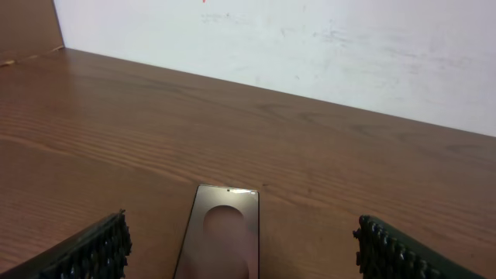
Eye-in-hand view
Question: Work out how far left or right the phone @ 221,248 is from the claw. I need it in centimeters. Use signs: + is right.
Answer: -2.9

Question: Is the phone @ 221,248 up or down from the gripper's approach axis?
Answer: down

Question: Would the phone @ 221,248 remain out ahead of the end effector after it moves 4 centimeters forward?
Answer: yes

